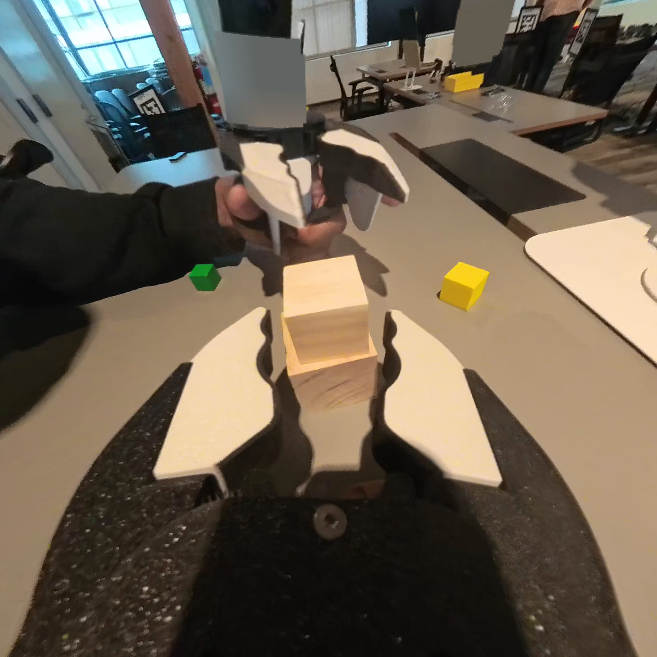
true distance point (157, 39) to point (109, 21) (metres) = 3.69
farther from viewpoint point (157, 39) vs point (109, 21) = point (109, 21)
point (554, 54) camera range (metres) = 3.12
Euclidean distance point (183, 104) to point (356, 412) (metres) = 3.09
